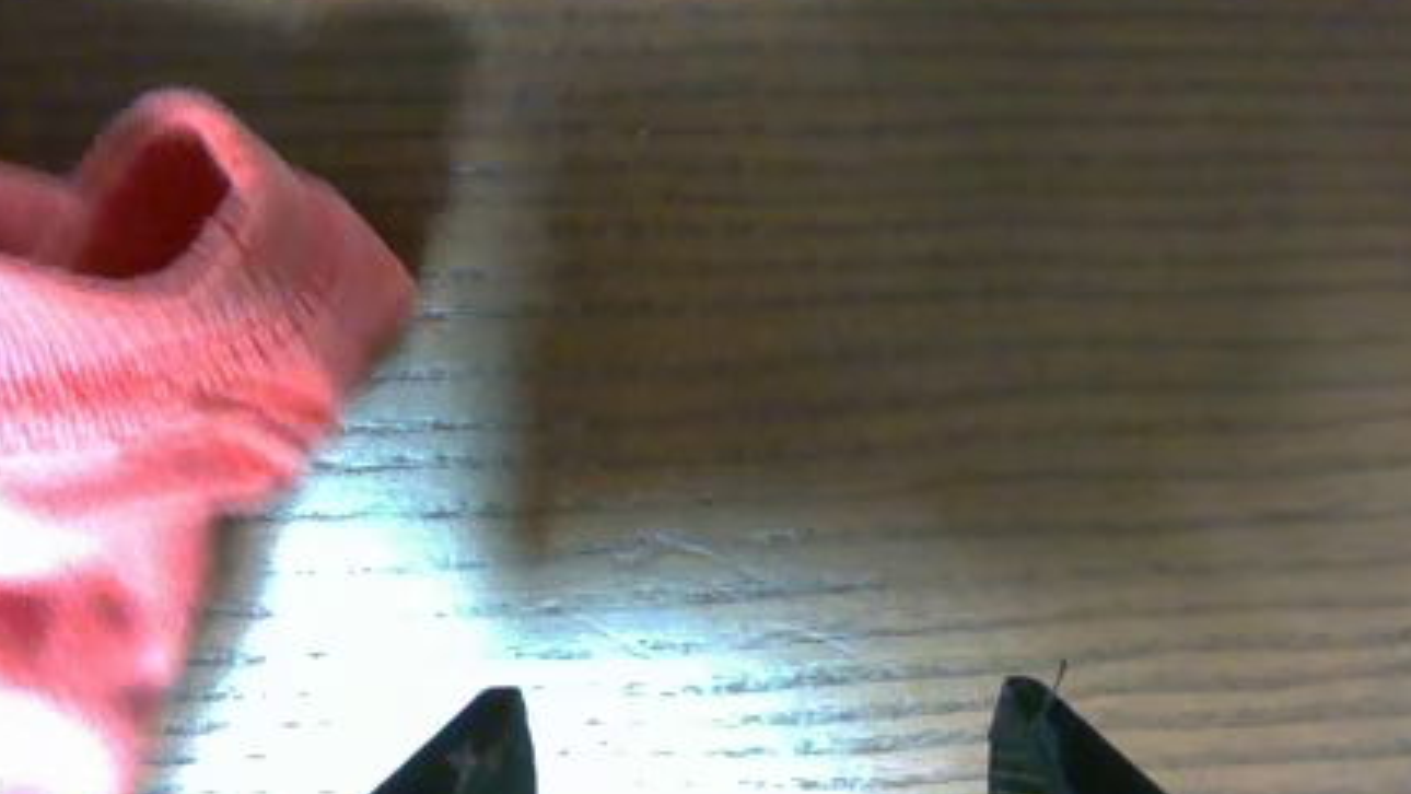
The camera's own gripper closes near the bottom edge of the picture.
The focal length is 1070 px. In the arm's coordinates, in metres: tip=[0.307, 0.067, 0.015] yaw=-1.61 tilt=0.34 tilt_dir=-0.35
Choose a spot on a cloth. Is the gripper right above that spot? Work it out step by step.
Cloth: pixel (37, 362)
Where the gripper would land: (729, 659)
Gap right in the picture ~ -0.063 m
Gap up in the picture ~ 0.036 m
Picture right, in the arm's axes = (cos(yaw), sin(yaw)) = (cos(-1.61), sin(-1.61)) = (-0.039, -0.999)
Picture up, in the arm's axes = (-sin(yaw), cos(yaw)) = (0.999, -0.039)
Move = gap right * picture right + gap up * picture up = -0.063 * (-0.039, -0.999) + 0.036 * (0.999, -0.039) = (0.038, 0.062) m
New position = tip + move = (0.307, 0.067) + (0.038, 0.062) = (0.345, 0.129) m
Distance to move = sqrt(0.038**2 + 0.062**2) = 0.073 m
Lined up (within 0.02 m)? 0.073 >= 0.02, so no
